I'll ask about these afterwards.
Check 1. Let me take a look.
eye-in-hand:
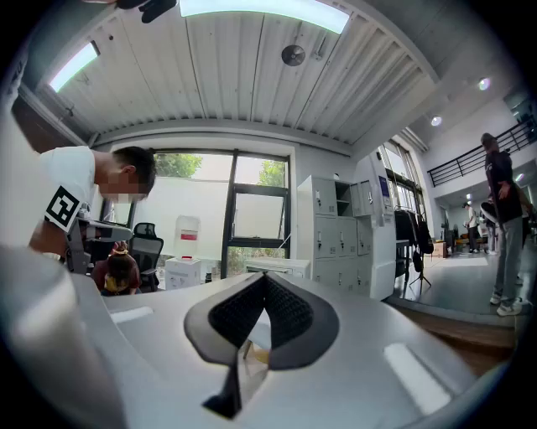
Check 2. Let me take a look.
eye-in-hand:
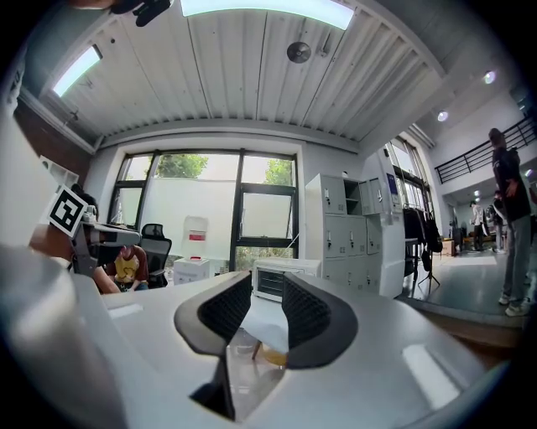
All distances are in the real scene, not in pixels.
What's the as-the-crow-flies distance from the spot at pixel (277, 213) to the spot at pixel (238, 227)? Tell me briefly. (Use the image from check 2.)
approx 2.1 ft
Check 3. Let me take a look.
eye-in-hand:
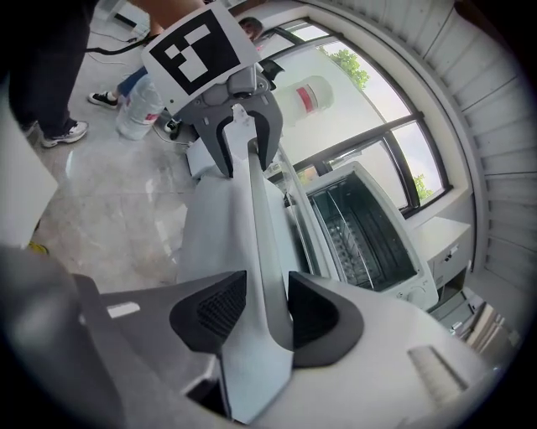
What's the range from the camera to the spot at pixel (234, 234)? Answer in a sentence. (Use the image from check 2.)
The spot at pixel (234, 234) sits about 5.5 ft away.
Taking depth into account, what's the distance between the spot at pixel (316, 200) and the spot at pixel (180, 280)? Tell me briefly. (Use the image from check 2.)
Looks like 5.4 ft.
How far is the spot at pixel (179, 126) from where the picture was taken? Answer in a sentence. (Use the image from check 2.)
It's 4.9 ft away.
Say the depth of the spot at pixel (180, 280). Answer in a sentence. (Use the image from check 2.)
The spot at pixel (180, 280) sits about 3.4 ft away.
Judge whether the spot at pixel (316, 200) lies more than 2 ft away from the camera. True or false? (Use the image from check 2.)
True
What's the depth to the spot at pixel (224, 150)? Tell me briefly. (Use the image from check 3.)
About 0.5 ft from the camera.
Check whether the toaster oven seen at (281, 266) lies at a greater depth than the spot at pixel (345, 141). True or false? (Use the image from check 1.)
False
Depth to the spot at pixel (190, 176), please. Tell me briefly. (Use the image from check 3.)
Roughly 3.1 ft from the viewpoint.
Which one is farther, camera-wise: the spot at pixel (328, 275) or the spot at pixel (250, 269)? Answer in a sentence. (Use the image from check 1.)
The more distant is the spot at pixel (328, 275).
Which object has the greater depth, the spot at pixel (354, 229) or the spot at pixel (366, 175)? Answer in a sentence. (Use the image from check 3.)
The more distant is the spot at pixel (354, 229).
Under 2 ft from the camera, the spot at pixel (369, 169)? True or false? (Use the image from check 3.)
False
